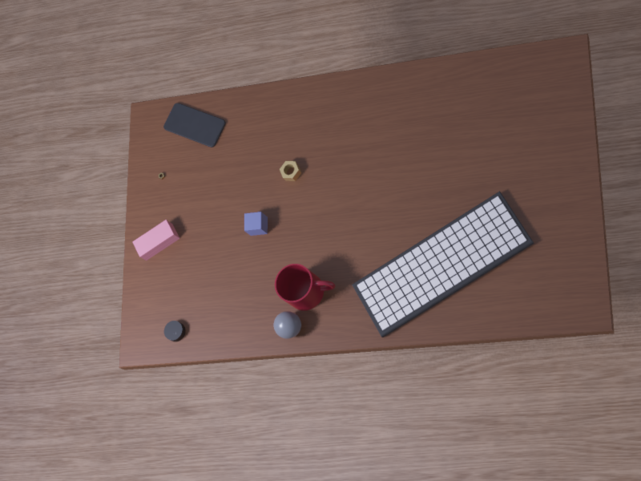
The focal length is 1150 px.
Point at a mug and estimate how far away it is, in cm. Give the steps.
Position in the image: (300, 287)
Endpoints: (277, 274), (321, 299)
Size in pixels = √((321 − 277)² + (299 − 274)²) = 51 px
Real size ≈ 10.5 cm
Depth = focal length × real size / size in pixels = 1150 × 10.5 / 51 = 236.8 cm
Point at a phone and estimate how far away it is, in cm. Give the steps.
Position in the image: (195, 125)
Endpoints: (189, 139), (200, 110)
Size in pixels = √((200 − 189)² + (139 − 110)²) = 31 px
Real size ≈ 7.0 cm
Depth = focal length × real size / size in pixels = 1150 × 7.0 / 31 = 259.7 cm
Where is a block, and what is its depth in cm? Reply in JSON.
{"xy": [255, 224], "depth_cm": 245.2}
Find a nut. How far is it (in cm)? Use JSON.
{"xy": [287, 167], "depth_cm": 249.7}
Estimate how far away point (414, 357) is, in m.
3.266
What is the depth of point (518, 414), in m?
3.127
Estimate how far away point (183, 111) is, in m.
2.627
